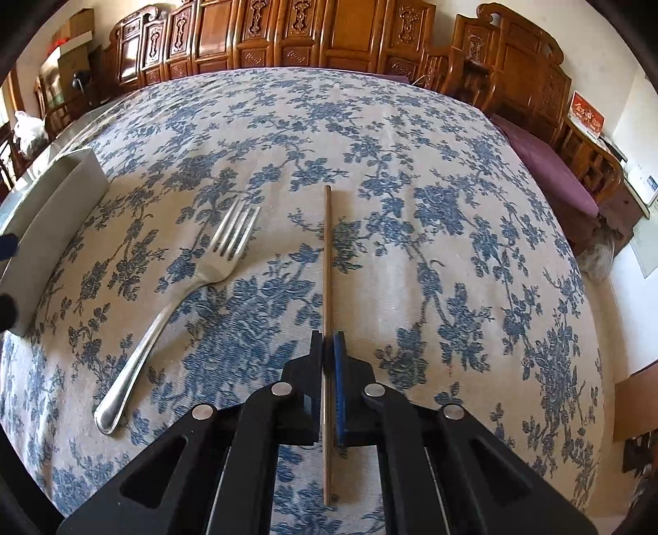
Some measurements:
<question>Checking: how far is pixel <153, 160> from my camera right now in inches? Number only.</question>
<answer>8.5</answer>
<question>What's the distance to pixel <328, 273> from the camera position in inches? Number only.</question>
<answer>5.9</answer>
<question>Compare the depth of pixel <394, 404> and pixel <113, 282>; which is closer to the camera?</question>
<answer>pixel <394, 404></answer>
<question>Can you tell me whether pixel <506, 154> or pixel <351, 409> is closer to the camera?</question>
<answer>pixel <351, 409></answer>
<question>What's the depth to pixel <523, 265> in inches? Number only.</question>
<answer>6.8</answer>
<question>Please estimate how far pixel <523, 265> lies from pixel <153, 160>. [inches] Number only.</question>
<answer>15.5</answer>
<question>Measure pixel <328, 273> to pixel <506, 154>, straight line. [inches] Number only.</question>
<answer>14.9</answer>
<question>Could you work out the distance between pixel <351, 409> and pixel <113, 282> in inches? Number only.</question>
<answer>7.1</answer>
